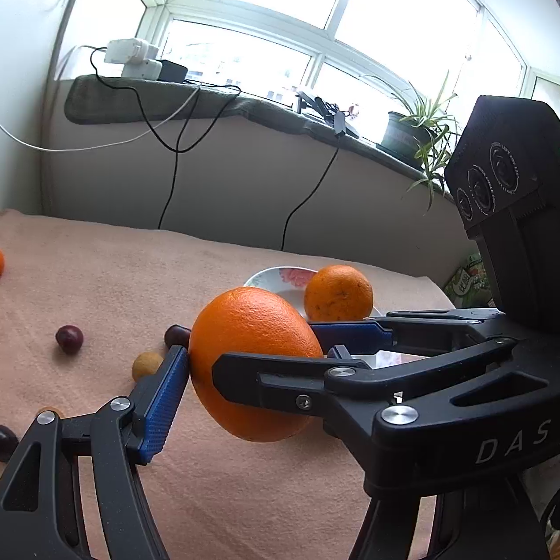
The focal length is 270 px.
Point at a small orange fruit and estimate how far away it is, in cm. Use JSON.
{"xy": [338, 294], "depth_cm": 25.4}
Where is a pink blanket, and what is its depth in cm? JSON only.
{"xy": [225, 497], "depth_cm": 13.4}
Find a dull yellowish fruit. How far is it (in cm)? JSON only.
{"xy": [147, 363], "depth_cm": 17.4}
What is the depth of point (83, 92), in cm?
29.1
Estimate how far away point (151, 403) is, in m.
0.076
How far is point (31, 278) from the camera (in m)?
0.208
